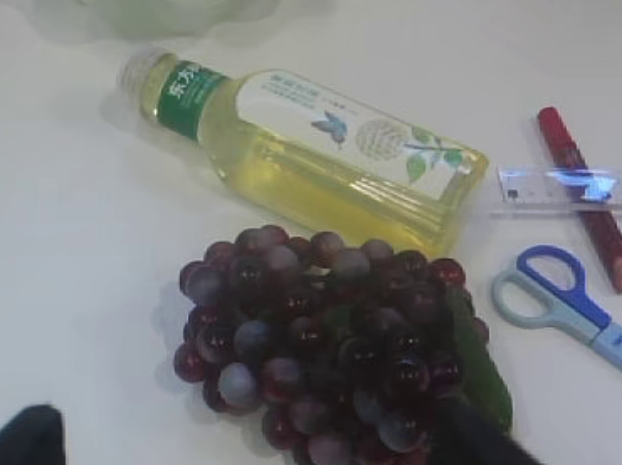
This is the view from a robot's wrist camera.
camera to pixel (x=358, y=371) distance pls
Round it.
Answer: approximately 34 centimeters
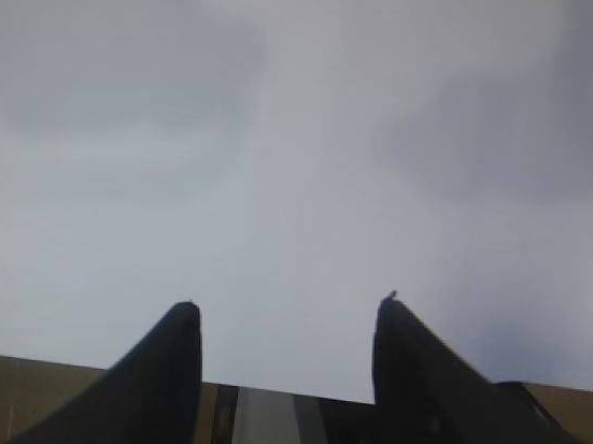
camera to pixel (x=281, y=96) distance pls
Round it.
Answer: approximately 25 centimeters
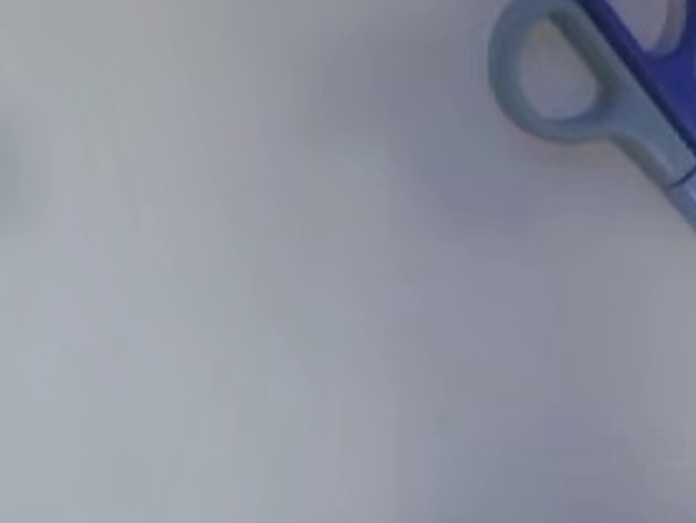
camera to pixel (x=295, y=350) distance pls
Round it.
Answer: approximately 28 centimeters
